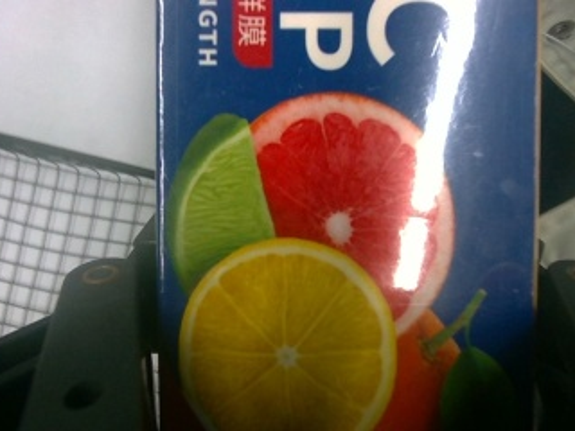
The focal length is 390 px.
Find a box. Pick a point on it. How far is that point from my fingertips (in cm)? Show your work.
Where the fingertips would meet: at (313, 198), depth: about 10.8 cm
Box: at (347, 108), depth: about 7.0 cm
Ahead = object depth - fingertip depth = 7.0 - 10.8 = -3.8 cm
Right of the fingertips: about 0.4 cm
Down from the fingertips: about -1.5 cm
Distance = sqrt(ahead^2 + right^2 + down^2) = sqrt((-3.8)^2 + 0.4^2 + (-1.5)^2) = 4.1 cm
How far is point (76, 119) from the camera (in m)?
0.24
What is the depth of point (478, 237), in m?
0.07
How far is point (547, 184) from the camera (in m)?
0.28
